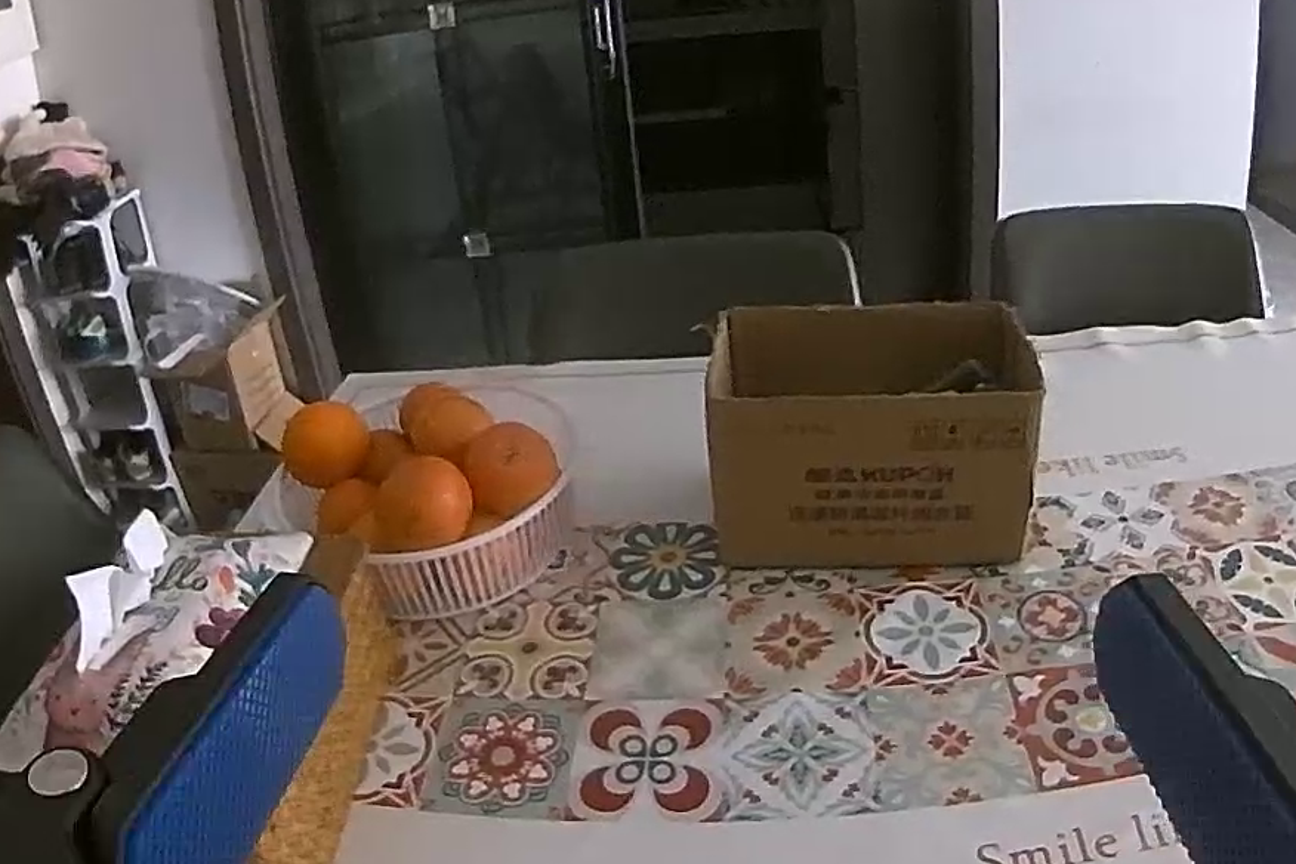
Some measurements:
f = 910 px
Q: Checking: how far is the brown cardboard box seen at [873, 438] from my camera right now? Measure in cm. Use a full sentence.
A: The depth of the brown cardboard box seen at [873, 438] is 60.1 cm.
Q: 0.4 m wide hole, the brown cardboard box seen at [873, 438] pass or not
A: Yes
